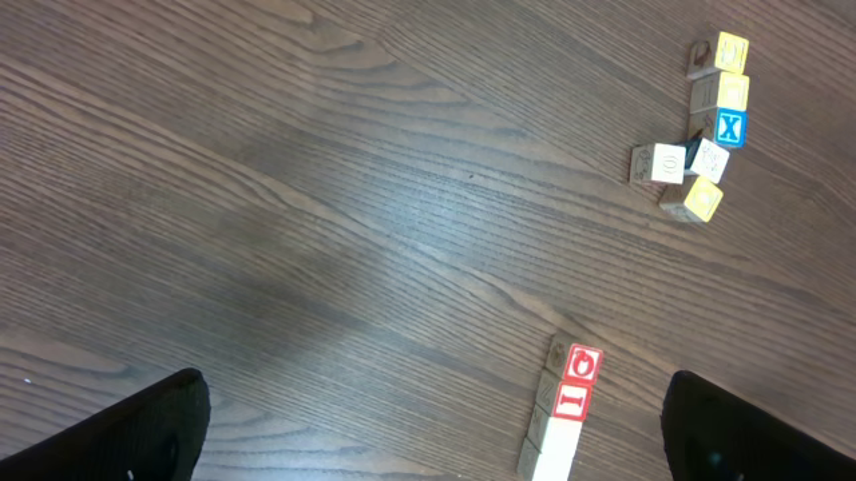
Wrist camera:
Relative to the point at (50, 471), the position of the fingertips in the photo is higher.
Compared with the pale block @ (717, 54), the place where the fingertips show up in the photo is lower.
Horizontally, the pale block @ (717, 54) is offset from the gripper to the right.
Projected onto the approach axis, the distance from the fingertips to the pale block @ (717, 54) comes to 0.321 metres.
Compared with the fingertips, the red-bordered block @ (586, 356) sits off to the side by 0.125 metres to the right.
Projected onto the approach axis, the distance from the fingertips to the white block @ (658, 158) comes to 0.275 metres.
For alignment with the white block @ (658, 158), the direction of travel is right.
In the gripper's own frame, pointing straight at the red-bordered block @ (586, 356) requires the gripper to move down.
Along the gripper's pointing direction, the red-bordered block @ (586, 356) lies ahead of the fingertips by 0.200 metres.
